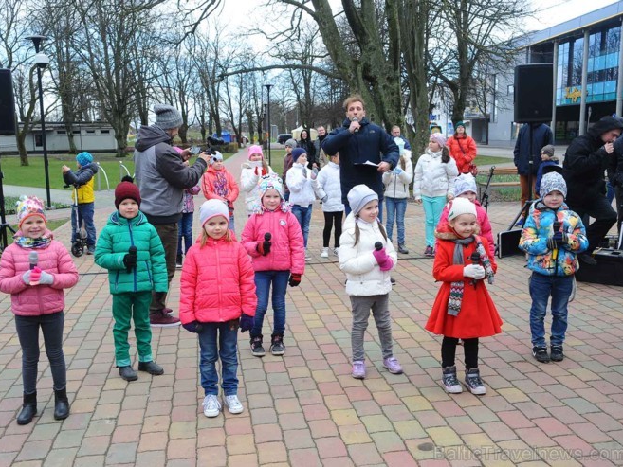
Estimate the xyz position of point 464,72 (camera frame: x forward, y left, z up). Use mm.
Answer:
(29668, -7649, 8082)

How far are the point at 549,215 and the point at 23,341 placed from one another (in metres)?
4.10

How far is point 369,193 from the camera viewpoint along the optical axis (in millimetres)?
4482

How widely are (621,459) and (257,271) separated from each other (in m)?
2.90

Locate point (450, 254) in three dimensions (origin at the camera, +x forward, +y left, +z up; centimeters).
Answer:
(424, -100, -15)

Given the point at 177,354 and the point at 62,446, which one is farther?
the point at 177,354

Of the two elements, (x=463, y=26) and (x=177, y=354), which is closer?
(x=177, y=354)

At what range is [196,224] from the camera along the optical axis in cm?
1256

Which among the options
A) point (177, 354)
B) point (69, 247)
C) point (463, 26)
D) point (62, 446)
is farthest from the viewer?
point (463, 26)

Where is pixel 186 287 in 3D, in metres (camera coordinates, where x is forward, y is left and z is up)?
(3.94, 0.84, -0.36)

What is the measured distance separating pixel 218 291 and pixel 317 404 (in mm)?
1077

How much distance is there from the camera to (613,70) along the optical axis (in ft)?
153

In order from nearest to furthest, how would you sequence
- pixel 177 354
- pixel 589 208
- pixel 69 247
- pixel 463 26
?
pixel 177 354
pixel 589 208
pixel 69 247
pixel 463 26

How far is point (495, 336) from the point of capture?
549 centimetres

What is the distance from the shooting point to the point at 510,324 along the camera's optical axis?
5844 millimetres

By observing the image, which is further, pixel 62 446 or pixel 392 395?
pixel 392 395

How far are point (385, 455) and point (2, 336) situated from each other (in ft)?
13.3

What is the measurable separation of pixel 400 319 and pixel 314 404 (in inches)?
82.2

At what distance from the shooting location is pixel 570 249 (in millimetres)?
4752

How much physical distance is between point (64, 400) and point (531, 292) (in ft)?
12.3

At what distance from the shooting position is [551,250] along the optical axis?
4.77 meters

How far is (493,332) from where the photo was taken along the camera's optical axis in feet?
13.7

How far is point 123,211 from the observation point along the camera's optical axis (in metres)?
4.54
